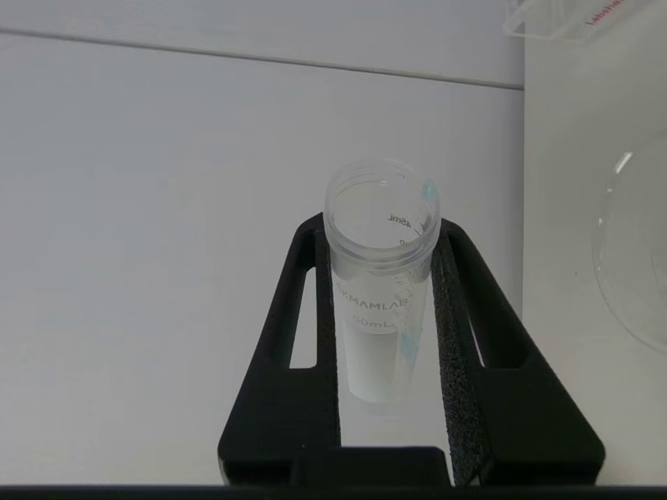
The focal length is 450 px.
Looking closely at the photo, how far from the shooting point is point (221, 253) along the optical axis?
1.314ft

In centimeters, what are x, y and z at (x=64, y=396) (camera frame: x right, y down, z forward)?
(-22.7, 12.3, 38.0)

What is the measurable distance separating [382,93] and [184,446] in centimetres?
36.7

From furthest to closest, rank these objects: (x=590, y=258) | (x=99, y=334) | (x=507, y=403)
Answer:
(x=99, y=334), (x=590, y=258), (x=507, y=403)

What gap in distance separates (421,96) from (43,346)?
411 mm

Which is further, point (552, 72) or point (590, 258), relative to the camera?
point (552, 72)

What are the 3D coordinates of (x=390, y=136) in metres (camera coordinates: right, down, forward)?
(0.055, -0.110, 0.430)

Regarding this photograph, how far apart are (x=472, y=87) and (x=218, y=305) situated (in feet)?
1.07

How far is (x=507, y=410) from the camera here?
6.9 cm

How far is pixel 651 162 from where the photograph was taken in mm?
174

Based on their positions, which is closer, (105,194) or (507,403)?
(507,403)

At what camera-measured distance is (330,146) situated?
1.381ft

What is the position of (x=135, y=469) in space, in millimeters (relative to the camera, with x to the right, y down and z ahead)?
(-165, 183, 376)

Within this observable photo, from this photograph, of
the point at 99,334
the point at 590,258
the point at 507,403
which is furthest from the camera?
the point at 99,334

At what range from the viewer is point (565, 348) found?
0.38m

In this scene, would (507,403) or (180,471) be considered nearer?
(507,403)

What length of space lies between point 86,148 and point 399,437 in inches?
15.20

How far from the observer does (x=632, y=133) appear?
312 millimetres

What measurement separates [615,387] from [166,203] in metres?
0.39

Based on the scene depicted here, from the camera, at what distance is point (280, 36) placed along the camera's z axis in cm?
42.3

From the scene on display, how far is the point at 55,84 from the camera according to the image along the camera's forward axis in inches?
16.00

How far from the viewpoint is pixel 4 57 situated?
40.6 centimetres

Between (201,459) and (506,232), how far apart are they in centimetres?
35.0
